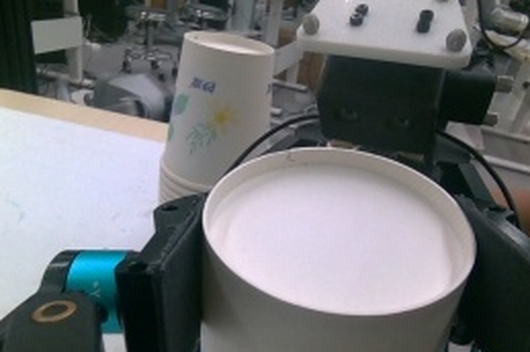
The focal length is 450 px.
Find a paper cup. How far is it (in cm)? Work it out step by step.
Location: (340, 252)
Edge pixels: (205, 307), (452, 314)
Span in pixels = sqrt((452 - 205)^2 + (314 - 307)^2) = 247 px
Actual span: about 4.3 cm
Depth = focal length * actual span / span in pixels = 450 * 4.3 / 247 = 7.8 cm
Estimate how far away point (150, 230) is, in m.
0.383
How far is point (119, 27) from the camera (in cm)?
336.4
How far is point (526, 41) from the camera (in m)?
2.570
